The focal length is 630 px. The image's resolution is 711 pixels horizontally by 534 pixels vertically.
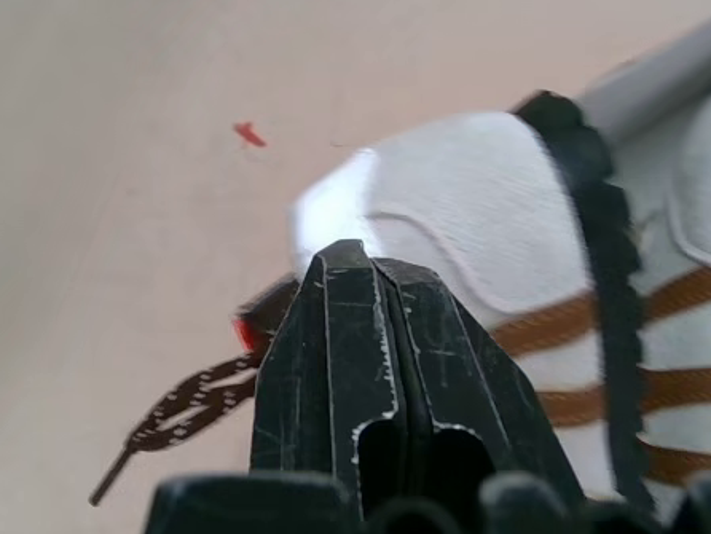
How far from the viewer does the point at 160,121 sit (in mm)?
257

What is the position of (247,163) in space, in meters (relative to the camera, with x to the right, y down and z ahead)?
(-0.043, -0.042, 0.252)

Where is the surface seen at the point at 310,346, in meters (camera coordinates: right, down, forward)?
(-0.005, 0.009, 0.071)

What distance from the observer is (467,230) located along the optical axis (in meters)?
0.114

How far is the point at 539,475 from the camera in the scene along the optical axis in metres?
0.060

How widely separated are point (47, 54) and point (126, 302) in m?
0.118

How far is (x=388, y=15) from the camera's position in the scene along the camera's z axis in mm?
265

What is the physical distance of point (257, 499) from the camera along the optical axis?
0.165ft

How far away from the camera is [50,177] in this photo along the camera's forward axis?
0.831ft

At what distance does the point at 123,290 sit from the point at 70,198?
0.046 meters

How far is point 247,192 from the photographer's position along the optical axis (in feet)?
0.820

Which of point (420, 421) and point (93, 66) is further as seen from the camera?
point (93, 66)

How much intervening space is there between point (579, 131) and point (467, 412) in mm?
86

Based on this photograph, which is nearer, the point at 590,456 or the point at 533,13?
the point at 590,456

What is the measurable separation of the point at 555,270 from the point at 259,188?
160mm

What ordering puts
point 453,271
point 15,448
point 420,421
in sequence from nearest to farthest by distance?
1. point 420,421
2. point 453,271
3. point 15,448

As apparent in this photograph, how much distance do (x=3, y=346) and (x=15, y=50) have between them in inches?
5.13

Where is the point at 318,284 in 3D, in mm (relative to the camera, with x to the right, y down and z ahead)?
(-5, 2, 80)

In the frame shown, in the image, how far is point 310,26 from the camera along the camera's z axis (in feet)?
0.870

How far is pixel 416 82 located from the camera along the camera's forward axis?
25.8 centimetres

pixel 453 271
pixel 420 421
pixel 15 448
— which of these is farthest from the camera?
pixel 15 448

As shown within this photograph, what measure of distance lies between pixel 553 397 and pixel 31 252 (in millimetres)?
214
